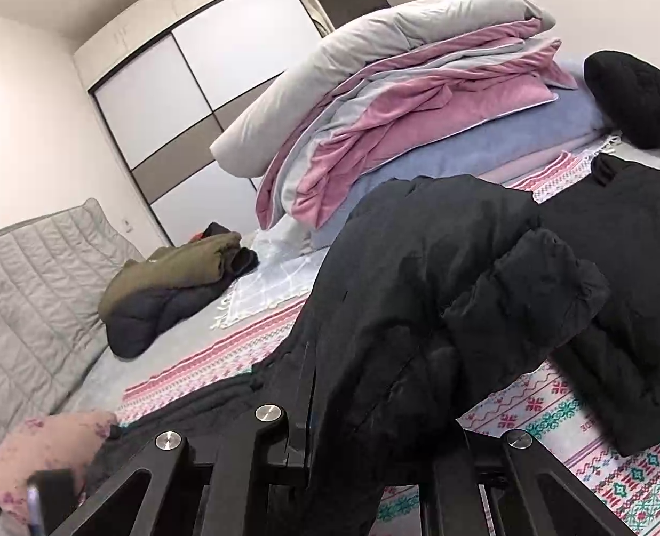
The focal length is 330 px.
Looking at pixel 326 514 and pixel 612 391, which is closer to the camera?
pixel 326 514

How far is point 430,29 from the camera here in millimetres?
519

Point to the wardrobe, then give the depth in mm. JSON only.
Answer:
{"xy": [204, 66], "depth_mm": 1672}

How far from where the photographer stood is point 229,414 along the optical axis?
370 mm

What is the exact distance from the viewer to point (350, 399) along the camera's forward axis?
6.9 centimetres

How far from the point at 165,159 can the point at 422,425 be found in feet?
7.360

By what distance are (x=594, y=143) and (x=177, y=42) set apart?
87.75 inches

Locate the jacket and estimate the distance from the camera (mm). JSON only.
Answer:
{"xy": [449, 290], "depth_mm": 67}

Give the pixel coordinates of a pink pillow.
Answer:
(49, 455)

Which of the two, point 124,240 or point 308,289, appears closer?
point 308,289

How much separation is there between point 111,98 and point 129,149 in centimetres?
40.5

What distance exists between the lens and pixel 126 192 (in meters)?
1.742

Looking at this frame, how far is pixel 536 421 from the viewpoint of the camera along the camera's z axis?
20.7 centimetres

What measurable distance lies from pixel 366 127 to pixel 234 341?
498mm

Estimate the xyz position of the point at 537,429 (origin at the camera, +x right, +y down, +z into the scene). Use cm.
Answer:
(16.4, 13.1, 20.0)

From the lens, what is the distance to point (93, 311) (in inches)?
38.91

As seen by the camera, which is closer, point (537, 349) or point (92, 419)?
point (537, 349)

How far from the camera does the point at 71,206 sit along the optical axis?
1.192 metres

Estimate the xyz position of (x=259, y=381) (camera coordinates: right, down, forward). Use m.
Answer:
(-0.089, 0.141, 0.386)

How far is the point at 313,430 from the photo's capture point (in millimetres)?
70
